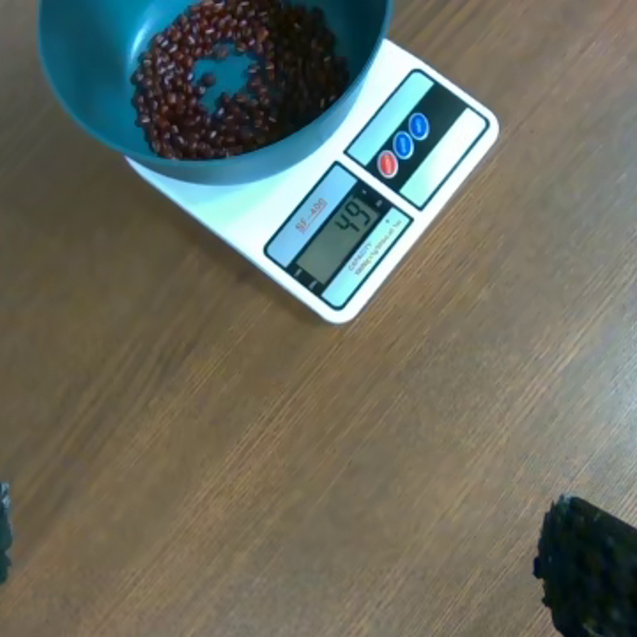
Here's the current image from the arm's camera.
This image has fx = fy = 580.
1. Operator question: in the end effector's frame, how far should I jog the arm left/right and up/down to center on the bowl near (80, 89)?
left 10.2 cm / up 5.0 cm
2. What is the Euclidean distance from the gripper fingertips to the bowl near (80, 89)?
26.2 cm
